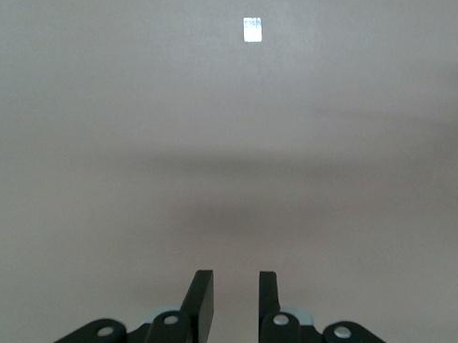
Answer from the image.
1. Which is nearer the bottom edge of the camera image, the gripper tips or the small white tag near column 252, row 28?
the gripper tips
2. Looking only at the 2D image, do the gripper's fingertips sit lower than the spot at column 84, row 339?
no
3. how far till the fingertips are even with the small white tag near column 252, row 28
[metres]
0.354 metres
